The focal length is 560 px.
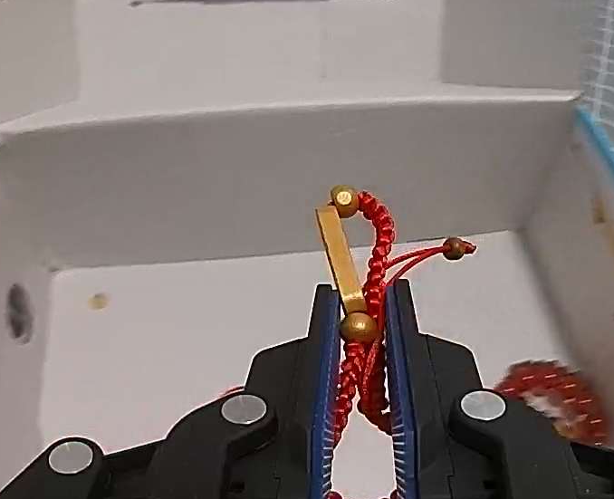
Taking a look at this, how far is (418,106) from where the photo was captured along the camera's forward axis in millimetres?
279

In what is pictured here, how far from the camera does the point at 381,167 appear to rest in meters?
0.310

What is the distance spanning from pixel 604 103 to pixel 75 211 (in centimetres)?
49.1

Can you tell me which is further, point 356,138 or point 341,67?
point 341,67

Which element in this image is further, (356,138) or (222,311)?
(222,311)

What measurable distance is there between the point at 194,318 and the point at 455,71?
317 mm

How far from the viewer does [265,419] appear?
0.078m

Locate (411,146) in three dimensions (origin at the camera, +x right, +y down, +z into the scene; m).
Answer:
(0.058, -0.057, 0.300)

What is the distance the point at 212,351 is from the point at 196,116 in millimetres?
136

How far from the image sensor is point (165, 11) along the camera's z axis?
1.473 feet

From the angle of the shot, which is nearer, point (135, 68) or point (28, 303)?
point (28, 303)

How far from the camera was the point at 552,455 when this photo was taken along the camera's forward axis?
2.61 inches

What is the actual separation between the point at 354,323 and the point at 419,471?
0.046m

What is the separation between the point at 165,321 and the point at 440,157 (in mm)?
190

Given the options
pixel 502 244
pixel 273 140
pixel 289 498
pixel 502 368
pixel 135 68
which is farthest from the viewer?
pixel 135 68

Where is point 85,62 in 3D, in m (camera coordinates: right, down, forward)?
(-0.202, -0.161, 0.452)

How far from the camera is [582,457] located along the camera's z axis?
7.1 centimetres

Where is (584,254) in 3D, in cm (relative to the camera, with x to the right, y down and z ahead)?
(16.3, 0.6, 30.1)

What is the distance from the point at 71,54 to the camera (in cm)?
42.6

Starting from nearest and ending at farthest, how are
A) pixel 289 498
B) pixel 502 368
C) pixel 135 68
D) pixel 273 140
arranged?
pixel 289 498, pixel 273 140, pixel 502 368, pixel 135 68

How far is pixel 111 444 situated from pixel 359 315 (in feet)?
0.744

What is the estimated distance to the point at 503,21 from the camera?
0.374 metres

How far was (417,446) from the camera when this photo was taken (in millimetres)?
75
